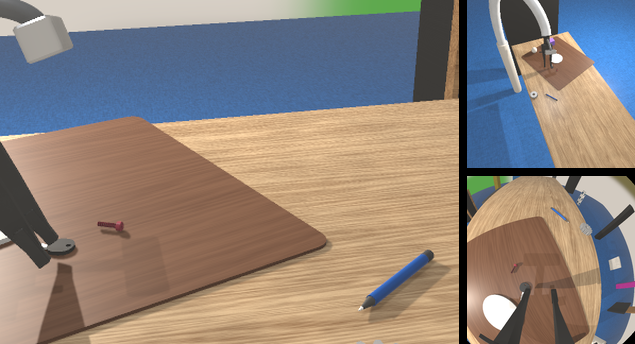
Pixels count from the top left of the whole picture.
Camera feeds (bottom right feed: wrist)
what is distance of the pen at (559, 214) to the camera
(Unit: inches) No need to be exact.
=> 8 inches.
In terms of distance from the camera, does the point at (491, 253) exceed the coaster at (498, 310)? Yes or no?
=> Yes.
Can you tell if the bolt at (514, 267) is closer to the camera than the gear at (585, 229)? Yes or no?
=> Yes.
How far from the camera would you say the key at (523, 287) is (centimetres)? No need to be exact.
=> 13 centimetres.
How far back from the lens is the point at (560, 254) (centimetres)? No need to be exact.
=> 17 centimetres.
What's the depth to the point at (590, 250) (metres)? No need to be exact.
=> 0.20 metres.
